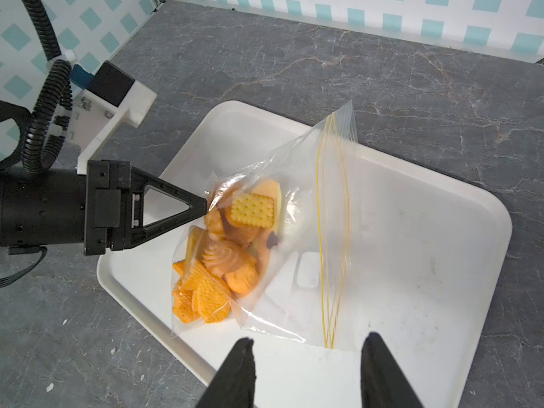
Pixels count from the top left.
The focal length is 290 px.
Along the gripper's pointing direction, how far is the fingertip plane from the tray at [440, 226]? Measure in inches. About 7.4 inches.
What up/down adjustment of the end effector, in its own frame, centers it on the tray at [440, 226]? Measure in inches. The up/down offset of the tray at [440, 226] from the tool axis, in gripper coordinates, is 2.8 inches down.
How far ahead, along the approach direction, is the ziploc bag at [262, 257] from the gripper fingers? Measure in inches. I'd say 7.3 inches.
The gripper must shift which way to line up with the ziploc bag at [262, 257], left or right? Looks like left.
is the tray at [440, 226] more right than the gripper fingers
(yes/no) yes
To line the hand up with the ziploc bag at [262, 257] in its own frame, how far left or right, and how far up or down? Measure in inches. It's 1.8 inches left and 4.2 inches down in the gripper's frame.
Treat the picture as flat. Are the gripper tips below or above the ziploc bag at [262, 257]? The gripper tips appear below the ziploc bag at [262, 257] in the picture.
